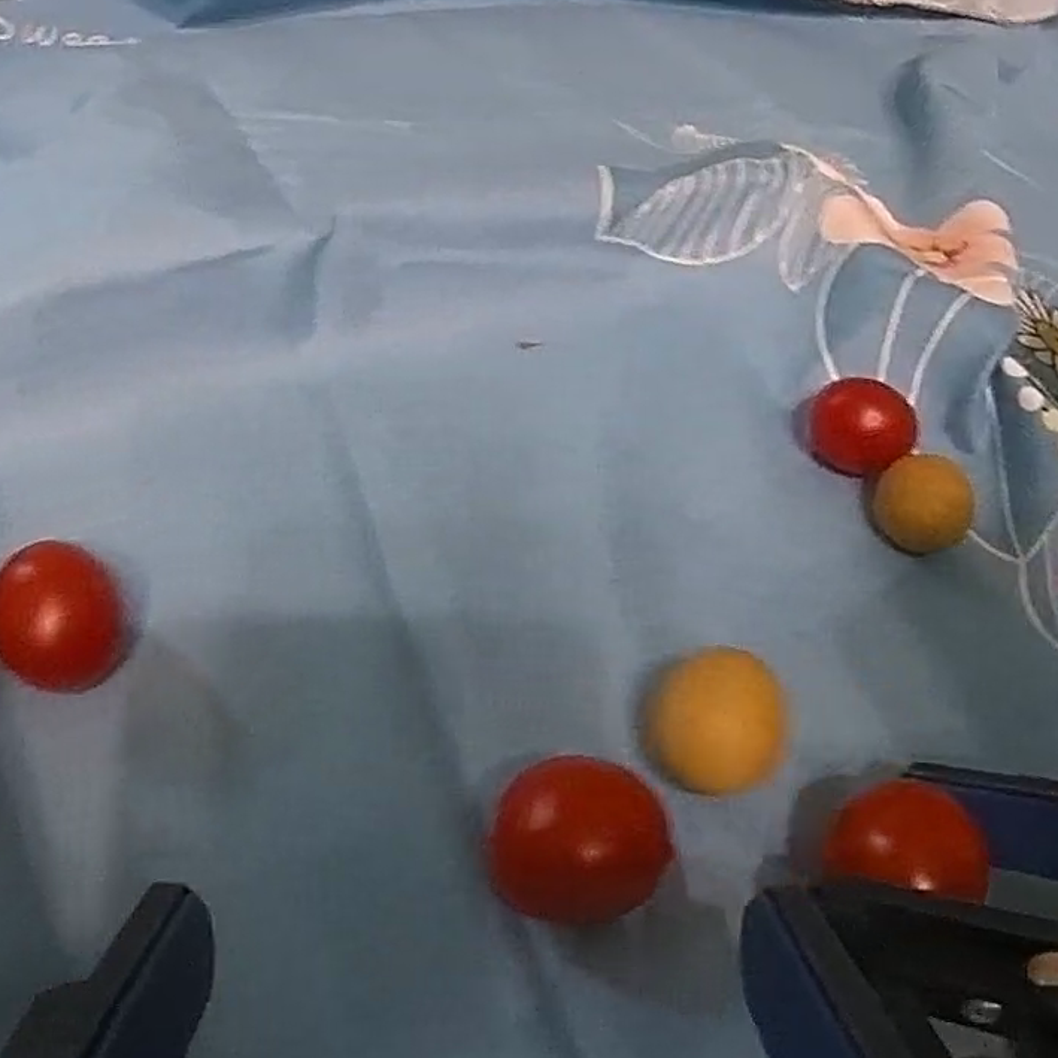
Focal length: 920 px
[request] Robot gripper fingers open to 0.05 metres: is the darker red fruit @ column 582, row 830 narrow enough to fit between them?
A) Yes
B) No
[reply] A
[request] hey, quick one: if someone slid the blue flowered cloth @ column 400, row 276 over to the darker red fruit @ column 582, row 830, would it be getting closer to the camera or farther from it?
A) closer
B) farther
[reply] A
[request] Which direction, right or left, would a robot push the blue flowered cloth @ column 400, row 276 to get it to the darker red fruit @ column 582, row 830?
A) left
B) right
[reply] B
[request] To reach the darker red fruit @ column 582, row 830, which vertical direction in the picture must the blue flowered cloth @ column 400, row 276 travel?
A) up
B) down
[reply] B
